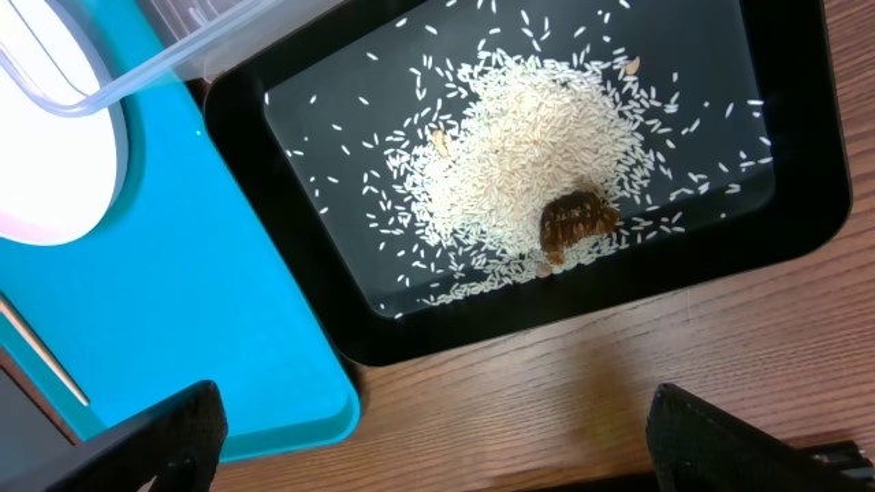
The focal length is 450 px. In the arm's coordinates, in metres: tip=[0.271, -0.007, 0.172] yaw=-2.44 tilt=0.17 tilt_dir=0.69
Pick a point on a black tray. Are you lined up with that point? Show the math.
Black tray: pixel (779, 227)
Where the gripper would land: (489, 181)
Gap right in the picture ≈ 0.145 m
Gap up in the picture ≈ -0.010 m
Picture right, in the arm's axes = (cos(yaw), sin(yaw)) = (cos(-2.44), sin(-2.44)) = (-0.764, -0.645)
Picture up, in the arm's axes = (-sin(yaw), cos(yaw)) = (0.645, -0.764)
Move = gap right * picture right + gap up * picture up = 0.145 * (-0.764, -0.645) + (-0.010) * (0.645, -0.764) = (-0.117, -0.086) m
Target = tip + move = (0.271, -0.007) + (-0.117, -0.086) = (0.154, -0.093) m
Distance to move = sqrt((-0.117)^2 + (-0.086)^2) = 0.145 m
Lined up (within 0.02 m)? 0.145 >= 0.02, so no
